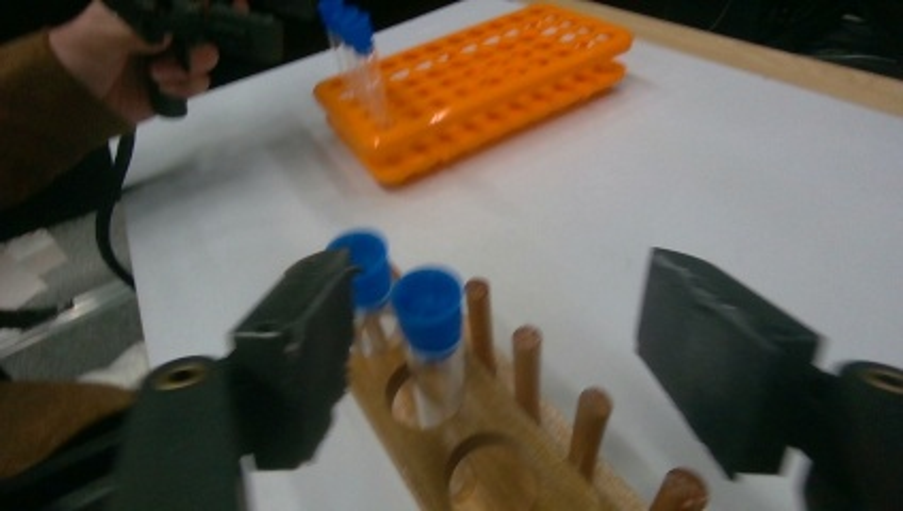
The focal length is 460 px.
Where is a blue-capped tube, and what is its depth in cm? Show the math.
Position in the image: (427, 292)
Edge pixels: (407, 347), (460, 345)
Apparent size = sqrt((460 - 407)^2 + (347 - 345)^2) = 53 px
Actual size: about 1.2 cm
Depth = focal length * actual size / apparent size = 460 * 1.2 / 53 = 10.4 cm
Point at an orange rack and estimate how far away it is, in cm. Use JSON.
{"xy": [480, 81], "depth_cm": 34.9}
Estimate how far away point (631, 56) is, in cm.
44.8
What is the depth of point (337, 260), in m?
0.087
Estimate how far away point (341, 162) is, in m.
0.383
